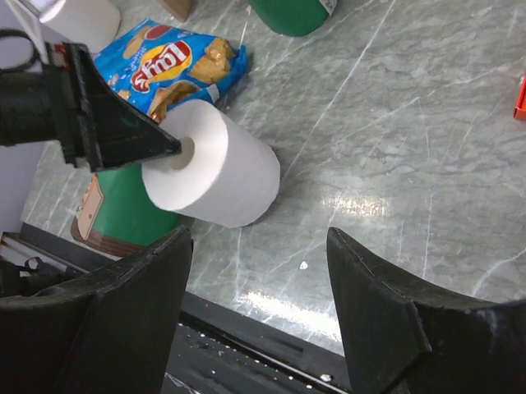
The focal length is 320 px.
If the photo were rotated a quarter turn counterclockwise, would the blue chip bag at (159, 66) end up nearer the bottom or top?
(A) bottom (B) top
-> A
Hooking the blue chip bag at (159, 66) and towing it leftward across the picture would take it which way, toward the centre or away from the centre?
(A) toward the centre (B) away from the centre
-> B
